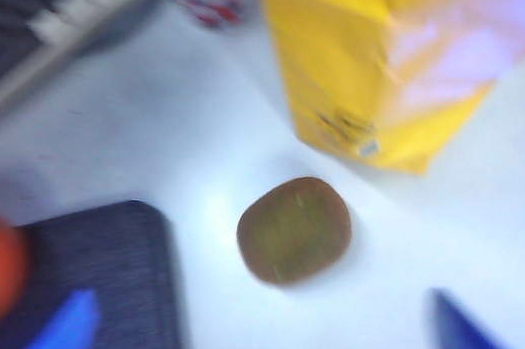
fingers to the kiwifruit near (294, 231) how far
A rough figure will do. Write numbers in words.

one hundred eighty-three millimetres

fingers to the bag near (403, 0) how far
A rough figure will do. Write numbers in words.

eighty-seven millimetres

